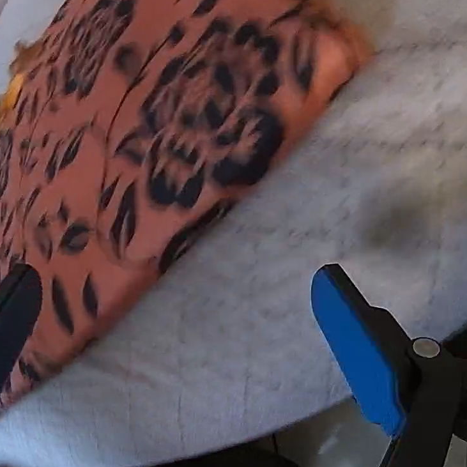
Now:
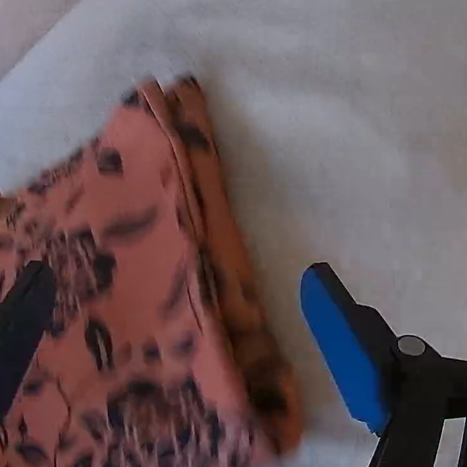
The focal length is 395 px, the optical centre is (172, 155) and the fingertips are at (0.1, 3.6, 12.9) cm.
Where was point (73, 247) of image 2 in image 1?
[93, 17]
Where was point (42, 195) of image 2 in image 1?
[64, 15]
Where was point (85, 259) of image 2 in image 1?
[105, 16]
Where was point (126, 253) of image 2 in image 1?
out of view
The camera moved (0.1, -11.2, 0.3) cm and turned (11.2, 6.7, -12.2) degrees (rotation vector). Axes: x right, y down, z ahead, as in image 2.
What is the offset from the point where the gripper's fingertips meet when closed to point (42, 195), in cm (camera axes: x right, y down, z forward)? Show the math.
In image 1: (64, 15)
Lens distortion: too large to triangulate
Depth ≈ 32.0 cm
Right of the camera ≈ -11.0 cm
Down from the camera ≈ 3.3 cm
From the fingertips = (right, down, depth) - fingertips = (-11.0, 3.3, 32.0) - (0.1, 3.6, 12.9) = (-11.1, -0.3, 19.1) cm
Would the fingertips close on that exact spot? no
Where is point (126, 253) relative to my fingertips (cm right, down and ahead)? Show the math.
In image 1: out of view, so can't triangulate
Depth ≈ 21.4 cm
Right of the camera ≈ -2.6 cm
Down from the camera ≈ 5.5 cm
From the fingertips = (right, down, depth) - fingertips = (-2.6, 5.5, 21.4) - (0.1, 3.6, 12.9) = (-2.7, 1.9, 8.5) cm
Would the fingertips close on that exact spot? no
